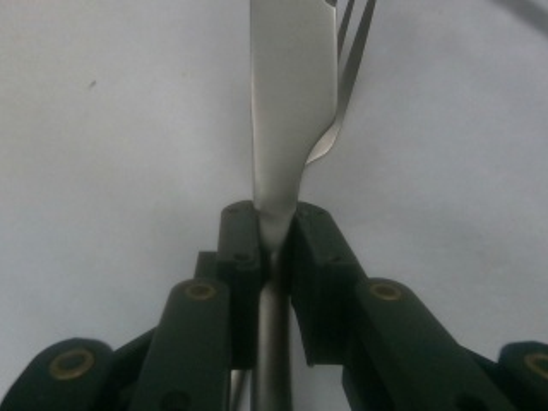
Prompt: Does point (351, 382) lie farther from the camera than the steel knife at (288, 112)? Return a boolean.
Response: false

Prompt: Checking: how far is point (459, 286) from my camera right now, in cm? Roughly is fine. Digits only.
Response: 13

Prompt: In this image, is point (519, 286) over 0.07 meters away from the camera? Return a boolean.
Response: true

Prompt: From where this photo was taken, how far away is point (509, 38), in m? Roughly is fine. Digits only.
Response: 0.13

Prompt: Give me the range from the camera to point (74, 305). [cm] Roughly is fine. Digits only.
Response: 14

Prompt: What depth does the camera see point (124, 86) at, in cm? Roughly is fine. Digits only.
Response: 14

